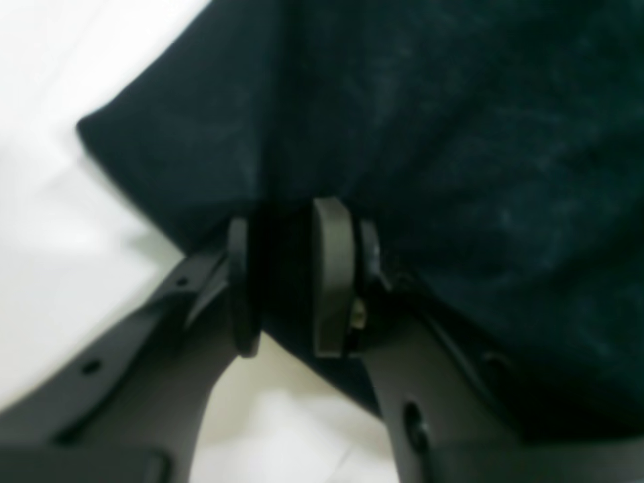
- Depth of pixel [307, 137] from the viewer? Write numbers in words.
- One hundred sixteen millimetres
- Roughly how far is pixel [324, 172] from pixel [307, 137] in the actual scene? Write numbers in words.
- Twelve millimetres
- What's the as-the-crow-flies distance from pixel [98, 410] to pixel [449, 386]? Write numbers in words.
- Fifty-five millimetres
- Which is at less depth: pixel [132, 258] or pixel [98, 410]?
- Pixel [98, 410]
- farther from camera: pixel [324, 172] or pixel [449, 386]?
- Pixel [324, 172]
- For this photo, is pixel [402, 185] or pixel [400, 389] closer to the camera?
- Pixel [400, 389]
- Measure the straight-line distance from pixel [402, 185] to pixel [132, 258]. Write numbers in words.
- Ninety-one millimetres
